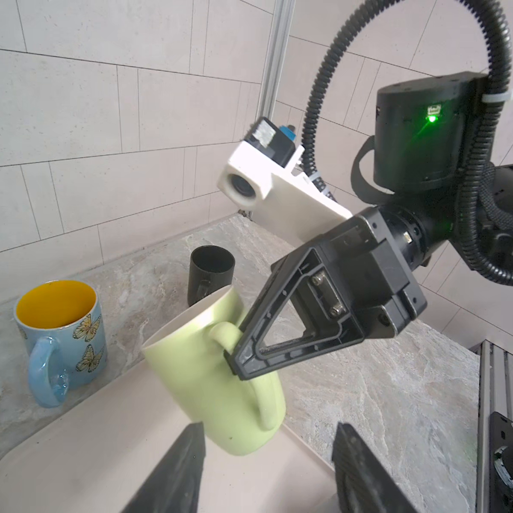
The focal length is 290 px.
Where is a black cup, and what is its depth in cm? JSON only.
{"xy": [212, 259], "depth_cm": 54.9}
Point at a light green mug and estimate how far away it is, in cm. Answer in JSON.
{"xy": [237, 408], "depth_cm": 18.8}
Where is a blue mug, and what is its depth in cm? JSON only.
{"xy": [58, 316], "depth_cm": 38.7}
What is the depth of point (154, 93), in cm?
53.5
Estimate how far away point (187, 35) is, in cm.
53.1
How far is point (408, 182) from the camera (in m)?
0.190
